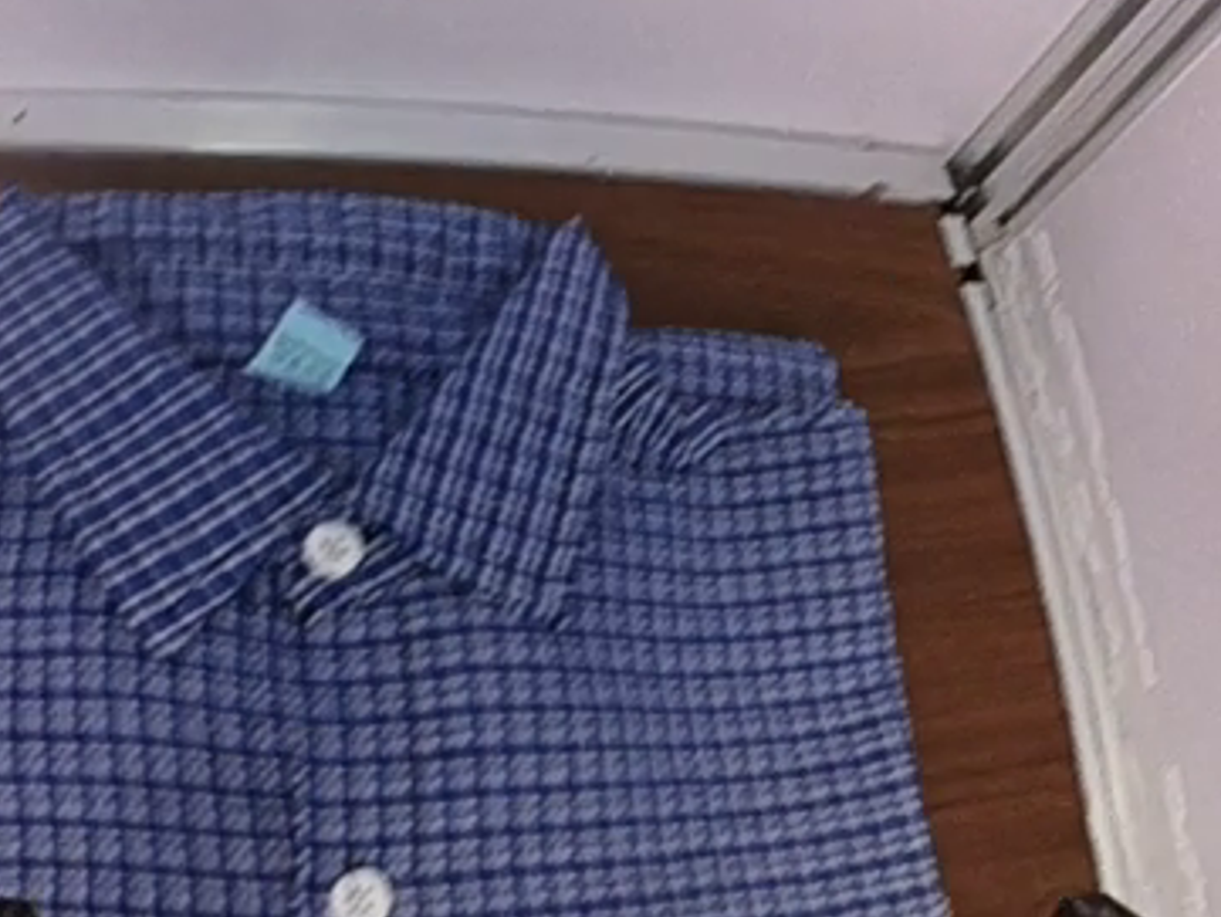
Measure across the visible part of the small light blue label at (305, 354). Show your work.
True size ≈ 2.0 cm
Edge pixels: (270, 333), (343, 377)
Apparent size = √((343 − 270)² + (377 − 333)²) = 85 px
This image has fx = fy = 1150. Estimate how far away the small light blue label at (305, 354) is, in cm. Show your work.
Depth = focal length × true size ÷ apparent size = 1150 × 2.0 ÷ 85 = 27.1 cm
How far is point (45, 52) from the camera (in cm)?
32.2
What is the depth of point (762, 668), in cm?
27.8
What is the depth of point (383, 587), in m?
0.252
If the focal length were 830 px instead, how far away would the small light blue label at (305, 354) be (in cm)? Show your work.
Depth = focal length × true size ÷ apparent size = 830 × 2.0 ÷ 85 = 19.5 cm
